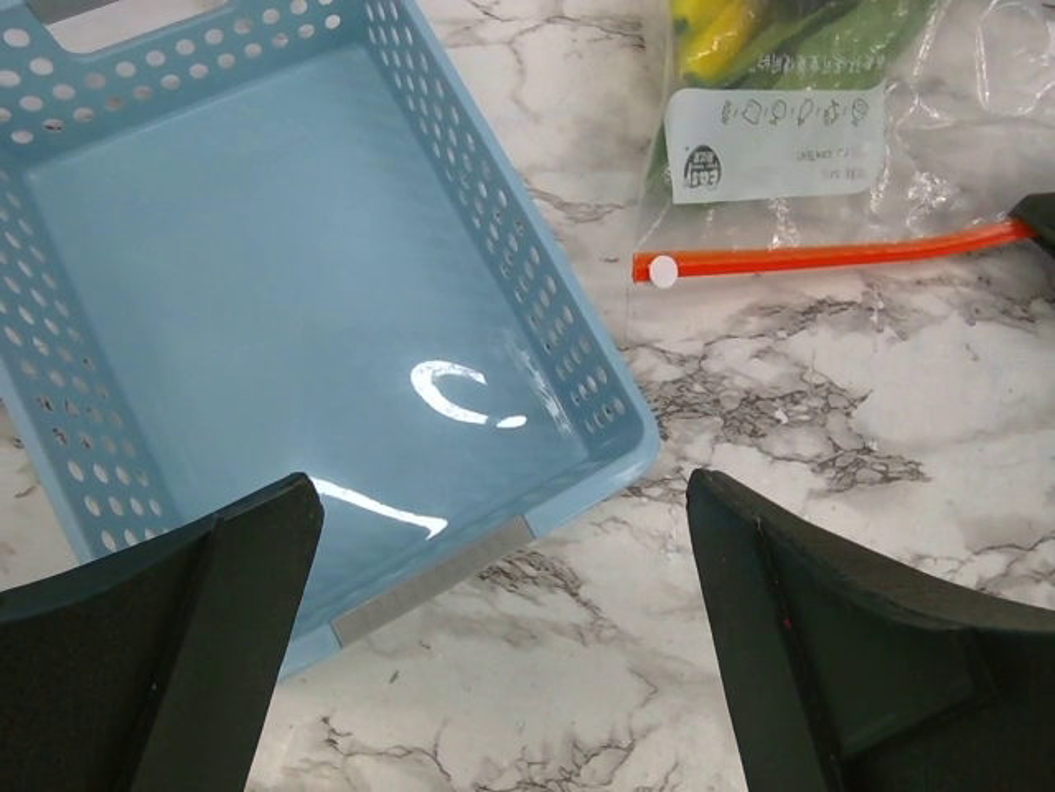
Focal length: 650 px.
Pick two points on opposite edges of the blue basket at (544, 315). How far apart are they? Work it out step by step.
Physical span ~ 21.1 cm
Edges: (12, 414), (496, 141)
Apparent span = sqrt((496 - 12)**2 + (414 - 141)**2) = 556 px
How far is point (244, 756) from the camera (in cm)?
10.9
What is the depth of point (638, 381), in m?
0.349
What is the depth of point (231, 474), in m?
0.311
